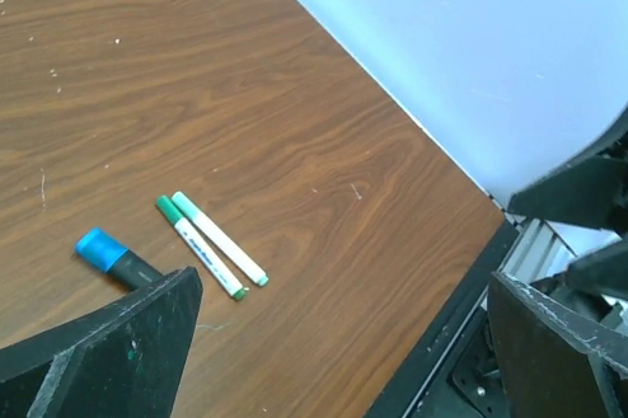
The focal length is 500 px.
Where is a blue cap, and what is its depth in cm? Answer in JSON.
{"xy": [97, 247], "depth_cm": 39.9}
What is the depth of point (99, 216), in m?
0.43
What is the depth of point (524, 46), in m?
0.73
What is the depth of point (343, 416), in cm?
44.8
